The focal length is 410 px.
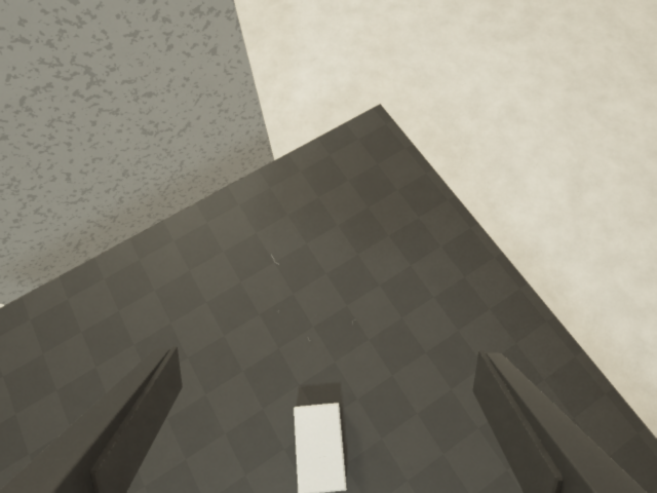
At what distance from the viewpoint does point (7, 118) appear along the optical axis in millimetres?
468

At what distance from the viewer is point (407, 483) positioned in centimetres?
20.4

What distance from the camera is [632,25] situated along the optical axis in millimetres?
1313

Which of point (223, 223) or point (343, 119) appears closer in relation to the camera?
point (223, 223)

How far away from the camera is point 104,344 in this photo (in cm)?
22.9

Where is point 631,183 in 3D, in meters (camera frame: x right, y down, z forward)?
(0.835, -0.174, 1.118)

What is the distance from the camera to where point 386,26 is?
4.349ft

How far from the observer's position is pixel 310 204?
257 millimetres

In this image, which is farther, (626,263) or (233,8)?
(626,263)

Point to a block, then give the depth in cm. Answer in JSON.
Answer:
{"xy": [319, 449], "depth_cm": 19.7}

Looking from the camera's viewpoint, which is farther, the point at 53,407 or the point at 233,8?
the point at 233,8

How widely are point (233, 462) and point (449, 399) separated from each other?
0.117 meters

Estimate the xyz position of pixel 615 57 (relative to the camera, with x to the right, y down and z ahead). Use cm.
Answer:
(89.6, -59.2, 127.0)

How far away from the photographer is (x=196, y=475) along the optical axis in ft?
0.676

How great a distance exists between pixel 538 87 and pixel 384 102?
0.471m

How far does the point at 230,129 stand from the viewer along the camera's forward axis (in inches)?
27.28

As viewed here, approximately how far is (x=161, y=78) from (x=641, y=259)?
1.170 meters

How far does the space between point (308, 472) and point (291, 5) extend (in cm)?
148.8
